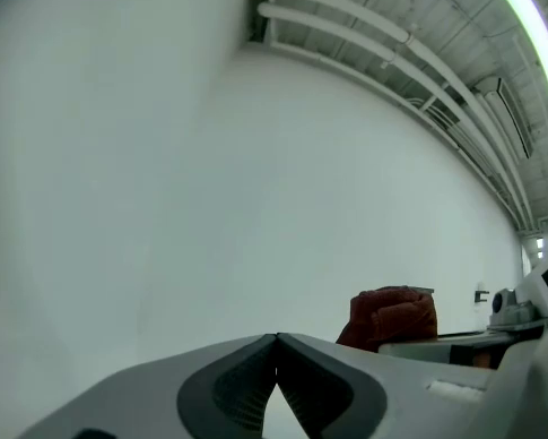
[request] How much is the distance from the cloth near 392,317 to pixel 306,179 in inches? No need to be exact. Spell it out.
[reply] twenty-six inches
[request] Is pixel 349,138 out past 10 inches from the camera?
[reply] yes
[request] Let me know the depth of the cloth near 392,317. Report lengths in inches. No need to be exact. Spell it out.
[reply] four inches
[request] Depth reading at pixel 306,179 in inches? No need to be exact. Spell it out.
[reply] twenty-eight inches
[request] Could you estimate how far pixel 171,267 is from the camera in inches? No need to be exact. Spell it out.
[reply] twenty inches
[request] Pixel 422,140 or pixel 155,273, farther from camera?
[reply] pixel 422,140
